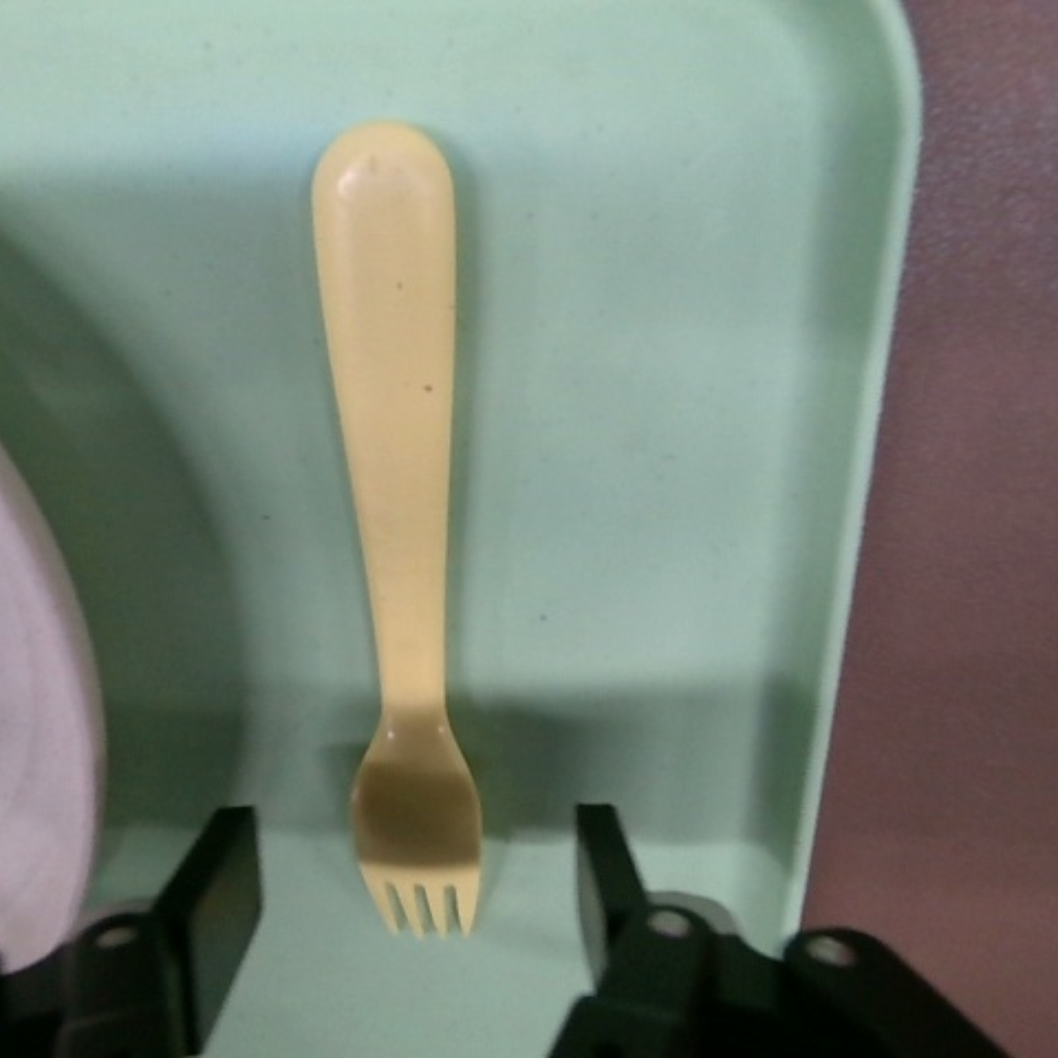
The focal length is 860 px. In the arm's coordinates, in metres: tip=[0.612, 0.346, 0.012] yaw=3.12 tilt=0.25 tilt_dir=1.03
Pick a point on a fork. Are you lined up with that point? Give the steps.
Fork: pixel (395, 530)
Spot straight below the gripper: (416, 843)
Offset right in the image ≈ -0.001 m
Offset up in the image ≈ 0.063 m
Image right, in the arm's axes = (cos(yaw), sin(yaw)) = (cos(3.12), sin(3.12)) = (-1.000, 0.022)
Image up, in the arm's axes = (-sin(yaw), cos(yaw)) = (-0.022, -1.000)
Move = offset right · image right + offset up · image up = -0.001 · (-1.000, 0.022) + 0.063 · (-0.022, -1.000) = (0.000, -0.063) m
Goal = tip + move = (0.612, 0.346) + (0.000, -0.063) = (0.612, 0.283) m
Length of the move = √(0.000² + (-0.063)²) = 0.063 m
Lined up (within 0.02 m)? 0.063 ≥ 0.02, so no
